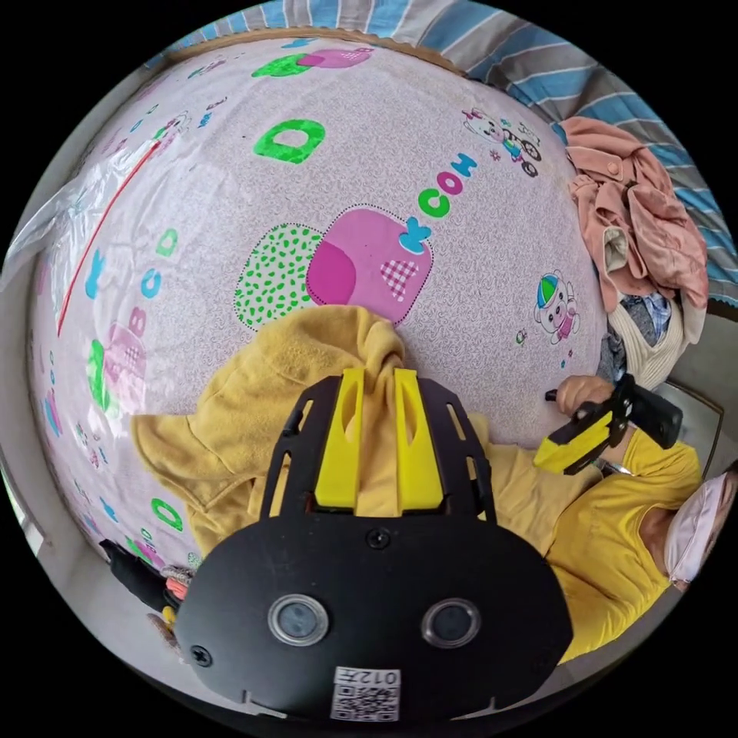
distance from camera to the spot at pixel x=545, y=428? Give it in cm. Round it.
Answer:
31 cm.
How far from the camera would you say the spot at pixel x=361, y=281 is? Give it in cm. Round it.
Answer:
22 cm.
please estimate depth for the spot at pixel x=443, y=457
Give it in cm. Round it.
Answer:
7 cm.
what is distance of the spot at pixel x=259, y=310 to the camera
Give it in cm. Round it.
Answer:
21 cm.
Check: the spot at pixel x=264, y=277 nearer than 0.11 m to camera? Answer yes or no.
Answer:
No.
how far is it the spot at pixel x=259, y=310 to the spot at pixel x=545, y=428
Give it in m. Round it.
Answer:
0.48 m.
